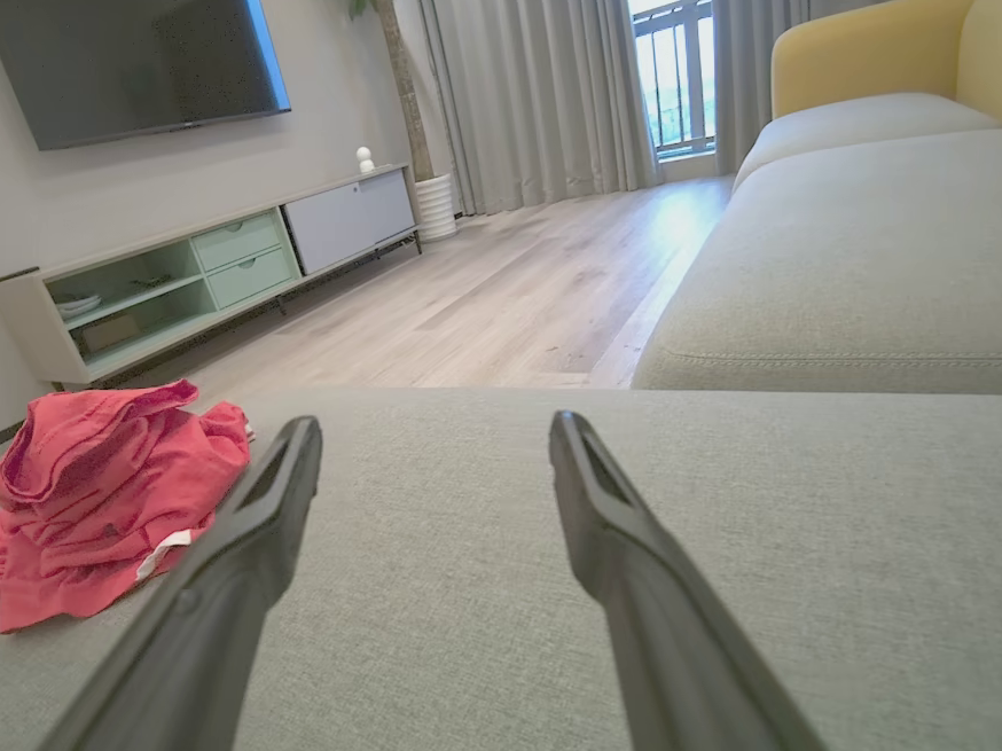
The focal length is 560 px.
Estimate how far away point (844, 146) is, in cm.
124.1
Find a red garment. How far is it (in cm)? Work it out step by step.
Location: (118, 471)
Opposite edges: (43, 620), (161, 388)
Apparent size = √((161 − 43)² + (620 − 388)²) = 260 px
True size ≈ 16.6 cm
Distance from the camera = focal length × true size ÷ apparent size = 560 × 16.6 ÷ 260 = 35.8 cm
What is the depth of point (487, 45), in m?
3.560
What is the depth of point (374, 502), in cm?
35.6
